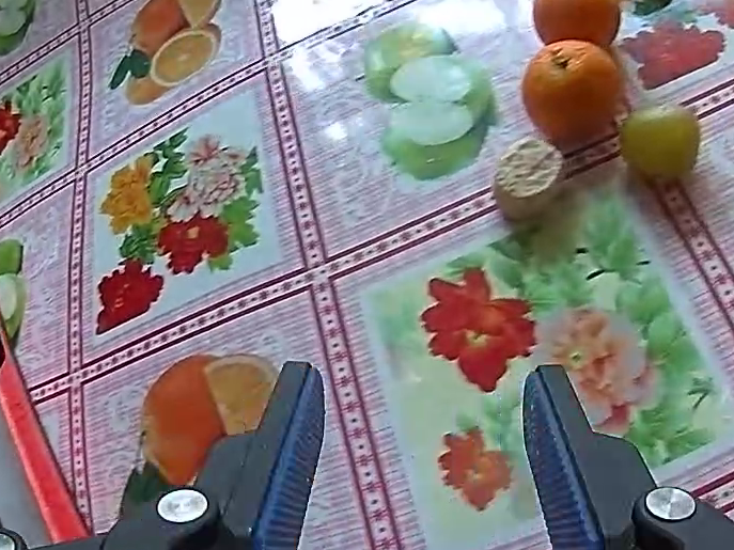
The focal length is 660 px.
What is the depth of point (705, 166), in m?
0.211
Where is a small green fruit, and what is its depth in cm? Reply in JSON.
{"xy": [658, 140], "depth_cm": 20.0}
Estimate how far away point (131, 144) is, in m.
0.319
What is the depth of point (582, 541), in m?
0.075
